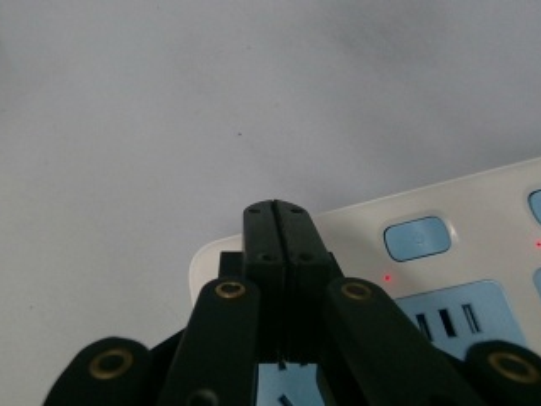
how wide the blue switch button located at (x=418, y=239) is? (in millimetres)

11 mm

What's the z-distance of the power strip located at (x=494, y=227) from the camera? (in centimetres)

10.7 cm

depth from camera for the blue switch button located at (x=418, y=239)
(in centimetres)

11.1 cm

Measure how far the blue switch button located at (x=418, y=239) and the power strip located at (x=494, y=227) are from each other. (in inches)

0.8 in

